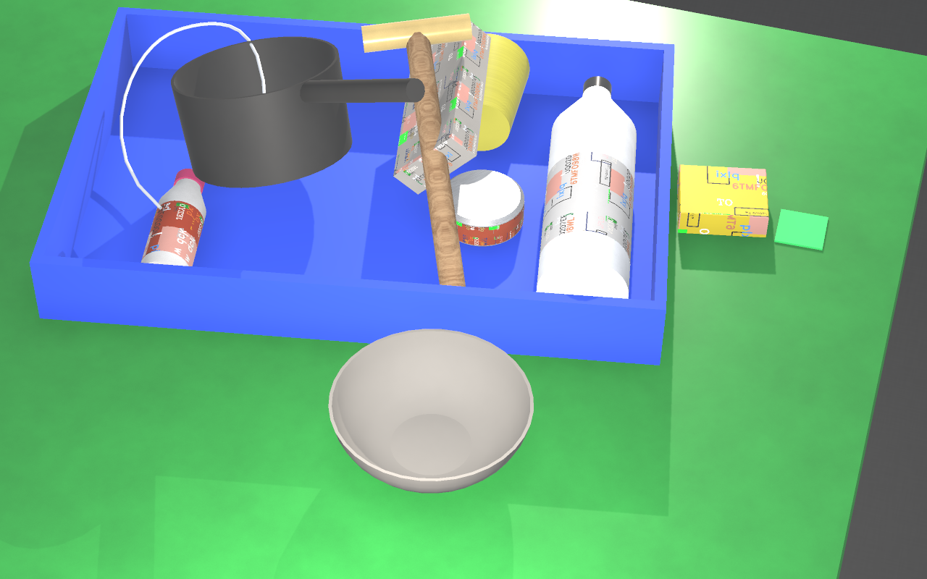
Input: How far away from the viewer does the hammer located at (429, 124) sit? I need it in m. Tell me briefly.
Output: The camera is 2.06 m from the hammer located at (429, 124).
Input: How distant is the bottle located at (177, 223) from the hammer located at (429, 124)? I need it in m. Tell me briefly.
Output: Just about 0.27 m.
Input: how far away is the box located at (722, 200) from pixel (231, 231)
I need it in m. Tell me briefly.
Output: About 0.50 m apart.
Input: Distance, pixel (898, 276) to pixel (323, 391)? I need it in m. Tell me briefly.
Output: Around 0.59 m, point to point.
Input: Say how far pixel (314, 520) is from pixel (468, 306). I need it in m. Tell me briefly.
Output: Close to 0.26 m.
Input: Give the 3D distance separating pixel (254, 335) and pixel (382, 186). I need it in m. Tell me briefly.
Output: Roughly 0.24 m in a straight line.
